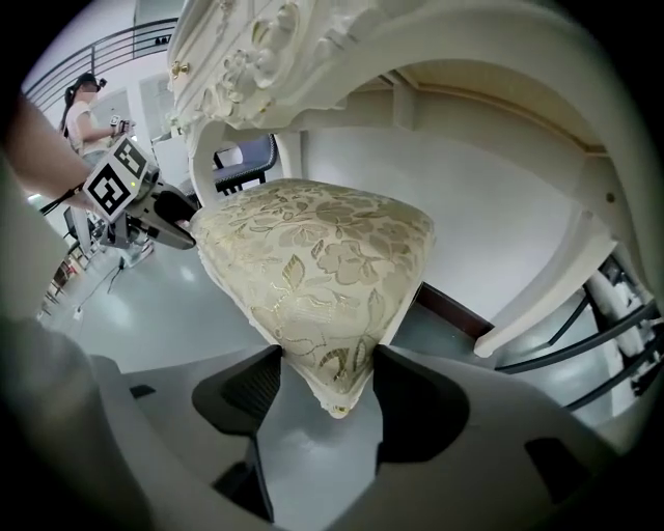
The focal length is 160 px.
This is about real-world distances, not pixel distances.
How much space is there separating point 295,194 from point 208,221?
0.361 ft

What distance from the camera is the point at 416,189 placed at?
1.294 feet

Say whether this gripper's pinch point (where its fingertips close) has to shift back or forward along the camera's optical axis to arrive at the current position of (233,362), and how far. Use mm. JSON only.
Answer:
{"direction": "back", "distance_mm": 49}

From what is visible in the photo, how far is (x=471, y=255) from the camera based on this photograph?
1.211 ft

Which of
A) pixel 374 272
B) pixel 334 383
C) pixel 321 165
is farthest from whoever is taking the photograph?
pixel 321 165

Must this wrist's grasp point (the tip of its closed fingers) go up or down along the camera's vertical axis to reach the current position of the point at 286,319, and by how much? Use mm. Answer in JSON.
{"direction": "up", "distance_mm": 21}

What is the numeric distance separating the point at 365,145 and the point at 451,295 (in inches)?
22.96

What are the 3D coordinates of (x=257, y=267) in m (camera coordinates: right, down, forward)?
(-0.053, -0.002, 0.109)

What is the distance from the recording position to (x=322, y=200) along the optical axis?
158mm

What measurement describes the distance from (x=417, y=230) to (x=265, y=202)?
165 mm

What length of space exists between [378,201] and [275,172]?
671mm

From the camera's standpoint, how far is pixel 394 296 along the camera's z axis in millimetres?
97

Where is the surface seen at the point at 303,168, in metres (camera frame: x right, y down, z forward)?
(-0.119, -0.450, 0.622)

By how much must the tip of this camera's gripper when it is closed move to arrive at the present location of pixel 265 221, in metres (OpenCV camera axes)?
(-0.055, -0.099, 0.033)

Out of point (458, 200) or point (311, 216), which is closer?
point (311, 216)

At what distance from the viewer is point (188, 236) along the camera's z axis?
19.0cm

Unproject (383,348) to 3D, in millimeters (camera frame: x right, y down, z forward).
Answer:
(30, 45, 79)

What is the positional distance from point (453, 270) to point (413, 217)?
0.43m

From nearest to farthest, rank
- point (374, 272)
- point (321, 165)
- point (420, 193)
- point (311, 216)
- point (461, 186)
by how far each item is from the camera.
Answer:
point (374, 272)
point (311, 216)
point (461, 186)
point (420, 193)
point (321, 165)

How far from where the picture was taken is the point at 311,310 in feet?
0.30

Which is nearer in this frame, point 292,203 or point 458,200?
point 292,203

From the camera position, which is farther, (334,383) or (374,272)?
(374,272)

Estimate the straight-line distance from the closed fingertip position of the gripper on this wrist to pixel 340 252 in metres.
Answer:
0.07

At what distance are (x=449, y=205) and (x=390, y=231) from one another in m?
0.39

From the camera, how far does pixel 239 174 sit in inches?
20.11

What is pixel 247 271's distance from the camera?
109 millimetres

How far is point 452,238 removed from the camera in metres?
0.39
